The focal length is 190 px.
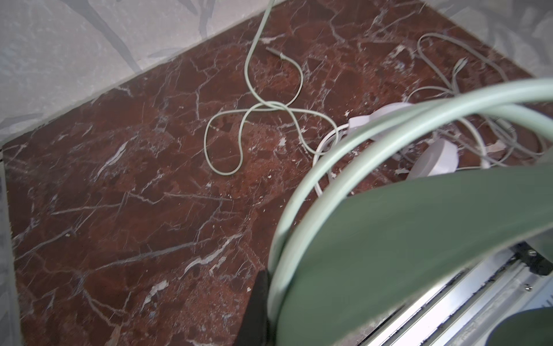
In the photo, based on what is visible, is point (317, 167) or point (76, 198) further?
point (76, 198)

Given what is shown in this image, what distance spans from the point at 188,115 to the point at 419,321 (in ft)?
1.857

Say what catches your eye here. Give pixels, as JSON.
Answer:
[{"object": "green headband", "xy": [419, 239]}]

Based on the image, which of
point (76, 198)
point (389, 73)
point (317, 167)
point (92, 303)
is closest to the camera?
point (317, 167)

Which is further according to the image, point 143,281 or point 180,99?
point 180,99

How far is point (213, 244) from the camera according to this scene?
35.3cm

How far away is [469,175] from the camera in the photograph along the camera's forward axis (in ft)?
0.223

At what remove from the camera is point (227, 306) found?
0.319 meters

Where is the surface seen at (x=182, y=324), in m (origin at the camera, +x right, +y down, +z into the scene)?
(-0.151, 0.230, 0.313)

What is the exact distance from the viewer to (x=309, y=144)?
1.348 feet

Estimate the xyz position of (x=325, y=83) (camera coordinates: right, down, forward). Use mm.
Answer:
(119, -199, 464)

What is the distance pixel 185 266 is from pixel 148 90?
41.0cm

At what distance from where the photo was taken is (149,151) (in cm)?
42.6

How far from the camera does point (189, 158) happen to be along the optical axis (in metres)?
0.415

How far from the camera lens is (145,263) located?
0.348 meters

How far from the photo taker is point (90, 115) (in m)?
0.470

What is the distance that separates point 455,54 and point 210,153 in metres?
0.626

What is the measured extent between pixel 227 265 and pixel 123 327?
187 mm
